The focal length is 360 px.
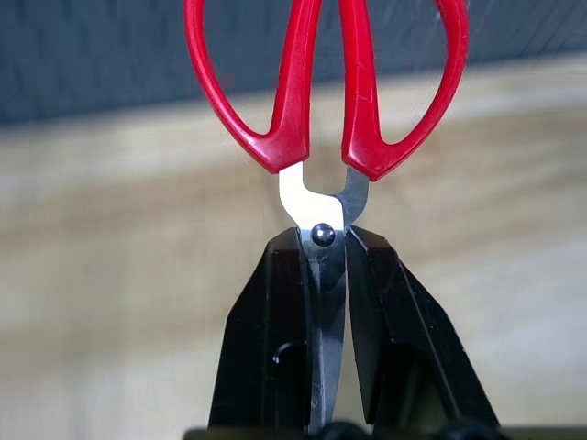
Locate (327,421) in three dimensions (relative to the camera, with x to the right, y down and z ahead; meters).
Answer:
(0.009, 0.051, 0.091)

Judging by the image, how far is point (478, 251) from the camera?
206 mm

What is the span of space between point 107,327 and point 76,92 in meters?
0.194

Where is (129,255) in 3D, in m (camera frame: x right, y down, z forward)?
(-0.087, 0.019, 0.193)

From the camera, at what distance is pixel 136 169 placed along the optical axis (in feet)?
0.738

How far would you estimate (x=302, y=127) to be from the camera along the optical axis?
92 millimetres

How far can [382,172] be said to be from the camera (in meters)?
0.096

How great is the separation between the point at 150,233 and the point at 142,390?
0.081 metres

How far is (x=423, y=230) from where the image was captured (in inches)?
8.31

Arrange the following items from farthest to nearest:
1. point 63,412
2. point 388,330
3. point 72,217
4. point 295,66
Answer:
point 72,217, point 63,412, point 295,66, point 388,330

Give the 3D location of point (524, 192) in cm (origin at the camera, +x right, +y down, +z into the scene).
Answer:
(15.0, -1.8, 23.2)

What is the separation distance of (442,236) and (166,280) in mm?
156

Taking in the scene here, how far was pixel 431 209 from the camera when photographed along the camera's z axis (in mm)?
220

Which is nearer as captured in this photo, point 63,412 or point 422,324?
point 422,324

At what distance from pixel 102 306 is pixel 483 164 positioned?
0.246 meters

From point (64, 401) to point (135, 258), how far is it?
0.071m

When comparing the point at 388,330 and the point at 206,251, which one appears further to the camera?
the point at 206,251

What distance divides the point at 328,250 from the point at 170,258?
0.124m

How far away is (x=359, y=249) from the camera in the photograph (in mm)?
88

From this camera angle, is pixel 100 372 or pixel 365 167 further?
pixel 100 372

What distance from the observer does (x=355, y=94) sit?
0.092 m

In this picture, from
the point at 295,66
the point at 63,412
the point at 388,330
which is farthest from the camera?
the point at 63,412

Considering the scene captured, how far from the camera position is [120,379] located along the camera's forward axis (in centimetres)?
16.0
